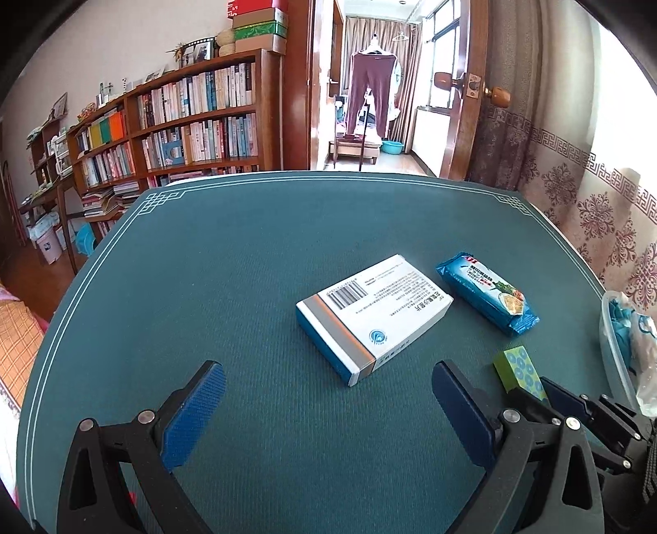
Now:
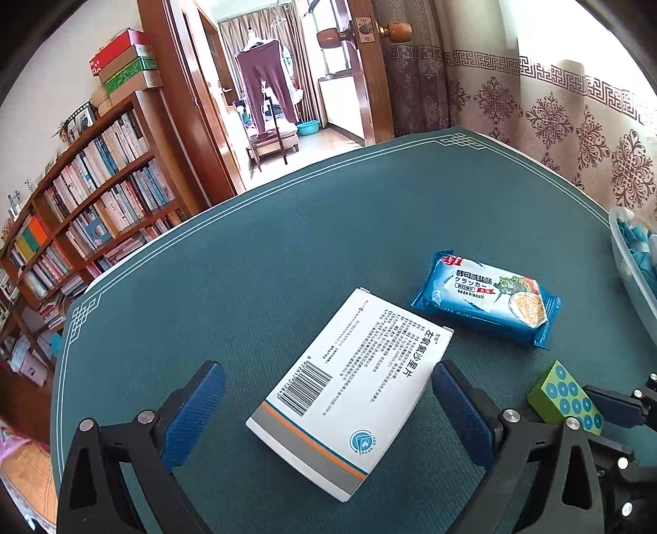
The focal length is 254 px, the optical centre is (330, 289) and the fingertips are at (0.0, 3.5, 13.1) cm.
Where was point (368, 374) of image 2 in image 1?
[392, 300]
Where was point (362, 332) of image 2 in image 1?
[394, 277]
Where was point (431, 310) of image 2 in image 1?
[446, 276]
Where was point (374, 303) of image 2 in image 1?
[406, 265]
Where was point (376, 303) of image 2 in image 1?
[407, 266]
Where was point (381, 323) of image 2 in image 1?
[408, 277]
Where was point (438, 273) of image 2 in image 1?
[459, 261]
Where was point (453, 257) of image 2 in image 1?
[472, 258]
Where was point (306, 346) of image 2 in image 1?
[355, 273]
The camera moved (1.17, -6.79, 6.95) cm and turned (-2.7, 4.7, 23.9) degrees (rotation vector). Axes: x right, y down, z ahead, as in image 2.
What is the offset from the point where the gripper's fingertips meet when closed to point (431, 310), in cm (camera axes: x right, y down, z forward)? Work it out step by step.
Same point in image 1: (446, 276)
Lens distortion: too large to triangulate
Depth ~ 13.7 cm
Right of the camera ~ 5.8 cm
Down from the camera ~ 1.2 cm
Offset = (right, down, depth) - fingertips = (5.8, 1.2, 13.7) - (0.0, 3.5, 13.1) = (5.8, -2.3, 0.6) cm
Is that point where the fingertips would close? no
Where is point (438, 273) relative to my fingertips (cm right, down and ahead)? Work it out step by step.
Same point in image 1: (459, 261)
Lens distortion: too large to triangulate
Depth ~ 14.6 cm
Right of the camera ~ 6.7 cm
Down from the camera ~ -1.0 cm
Offset = (right, down, depth) - fingertips = (6.7, -1.0, 14.6) - (0.0, 3.5, 13.1) = (6.7, -4.5, 1.5) cm
Is that point where the fingertips would close? no
